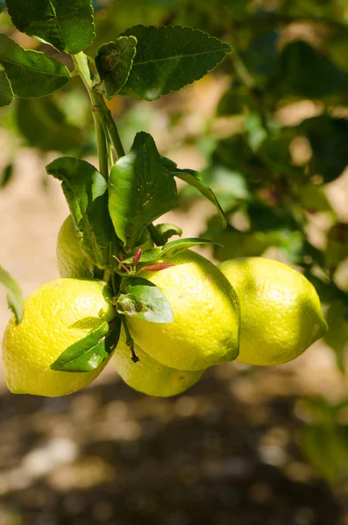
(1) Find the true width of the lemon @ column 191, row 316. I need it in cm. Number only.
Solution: 6.4
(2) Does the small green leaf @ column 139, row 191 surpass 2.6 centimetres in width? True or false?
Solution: true
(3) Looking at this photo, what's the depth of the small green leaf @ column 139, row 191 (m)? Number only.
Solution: 0.515
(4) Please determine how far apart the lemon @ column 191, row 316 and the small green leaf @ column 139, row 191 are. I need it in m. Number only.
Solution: 0.075
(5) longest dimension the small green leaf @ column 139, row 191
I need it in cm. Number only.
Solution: 6.5
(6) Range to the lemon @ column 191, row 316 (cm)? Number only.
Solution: 52.3
